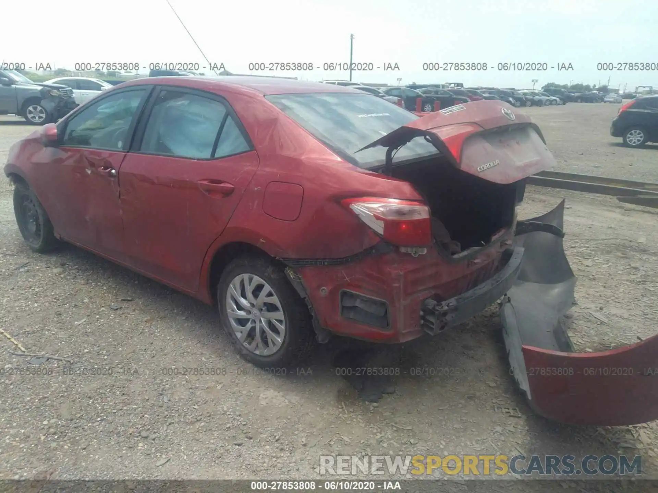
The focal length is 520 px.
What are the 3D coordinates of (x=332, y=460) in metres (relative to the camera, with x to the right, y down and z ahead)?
(0.02, 1.02, 2.44)

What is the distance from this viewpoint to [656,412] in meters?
2.21

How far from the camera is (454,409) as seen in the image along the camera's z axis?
2814mm

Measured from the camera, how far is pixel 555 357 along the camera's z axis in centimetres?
227

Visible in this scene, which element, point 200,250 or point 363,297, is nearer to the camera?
point 363,297

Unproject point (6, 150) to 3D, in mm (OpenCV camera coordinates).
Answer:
(-6595, -1967, 10539)

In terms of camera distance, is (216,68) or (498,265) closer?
(498,265)

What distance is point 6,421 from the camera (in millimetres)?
2641

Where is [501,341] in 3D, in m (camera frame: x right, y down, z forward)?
(1.18, 0.65, 3.51)

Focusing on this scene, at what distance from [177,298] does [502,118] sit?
2.72 metres

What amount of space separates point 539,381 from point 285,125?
1.86m

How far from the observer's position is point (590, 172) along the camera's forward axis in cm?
961

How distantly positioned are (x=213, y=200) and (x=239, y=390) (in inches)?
43.6

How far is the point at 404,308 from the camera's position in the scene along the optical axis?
2.55 metres

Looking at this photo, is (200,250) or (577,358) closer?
(577,358)

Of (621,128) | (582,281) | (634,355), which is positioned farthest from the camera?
(621,128)

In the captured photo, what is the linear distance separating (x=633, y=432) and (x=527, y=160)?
1.52 metres

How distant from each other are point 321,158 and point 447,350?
1.57 metres

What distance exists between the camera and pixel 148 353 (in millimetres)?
3287

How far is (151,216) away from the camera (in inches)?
135

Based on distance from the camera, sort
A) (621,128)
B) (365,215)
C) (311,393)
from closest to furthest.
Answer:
(365,215) → (311,393) → (621,128)

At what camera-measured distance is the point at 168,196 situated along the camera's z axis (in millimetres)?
3277

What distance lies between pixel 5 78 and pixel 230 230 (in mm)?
16647
